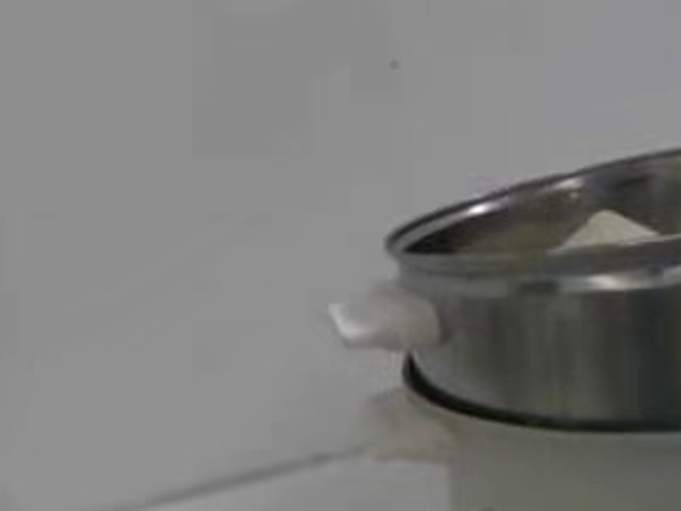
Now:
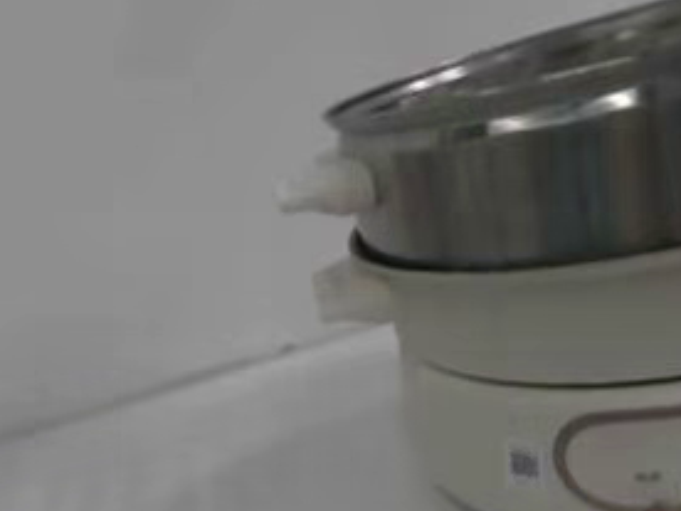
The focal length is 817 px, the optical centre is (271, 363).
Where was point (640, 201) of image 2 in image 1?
out of view
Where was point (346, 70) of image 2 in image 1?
[390, 188]
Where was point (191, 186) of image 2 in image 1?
[229, 294]
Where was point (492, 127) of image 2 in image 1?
[565, 284]
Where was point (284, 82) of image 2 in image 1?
[328, 197]
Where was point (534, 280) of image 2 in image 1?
[608, 445]
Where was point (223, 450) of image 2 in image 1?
out of view
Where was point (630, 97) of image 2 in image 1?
out of view
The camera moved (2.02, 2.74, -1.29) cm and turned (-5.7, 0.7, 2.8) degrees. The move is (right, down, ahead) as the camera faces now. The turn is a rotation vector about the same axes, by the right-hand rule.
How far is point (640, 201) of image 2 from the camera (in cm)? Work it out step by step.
In image 1: out of view, so can't triangulate
Estimated depth ≈ 30.1 cm
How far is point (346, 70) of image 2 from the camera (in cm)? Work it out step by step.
In image 1: (390, 188)
Lens distortion: small
Corrected for the turn = (390, 188) rotated by (5.7, -0.7, -2.8) degrees = (372, 96)
Shift in x = 372 - 346 = 26 px
Pixels from centre = 372 - 271 = 101 px
Depth = (focal length · move right - pixels from centre · move ahead) / shift = (817 · 2.02 - 101 · (-1.29)) / 26 = (1650.34 - (-130.29)) / 26 = 1780.63 / 26 = 68.5 cm
